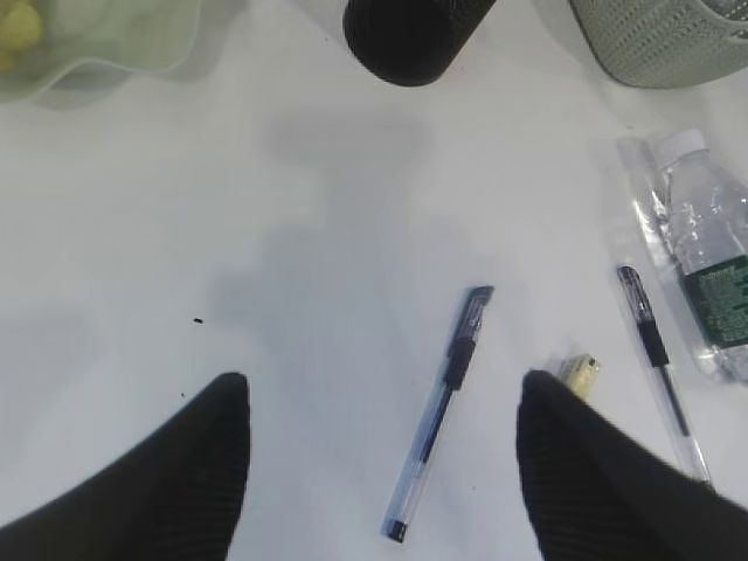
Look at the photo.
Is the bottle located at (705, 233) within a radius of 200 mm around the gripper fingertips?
no
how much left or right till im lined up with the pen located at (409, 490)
right: 1.5 cm
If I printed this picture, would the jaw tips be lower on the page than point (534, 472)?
no
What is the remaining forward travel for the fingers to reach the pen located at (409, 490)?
13.4 cm
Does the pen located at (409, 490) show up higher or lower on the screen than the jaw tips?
lower
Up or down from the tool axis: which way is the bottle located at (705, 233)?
down
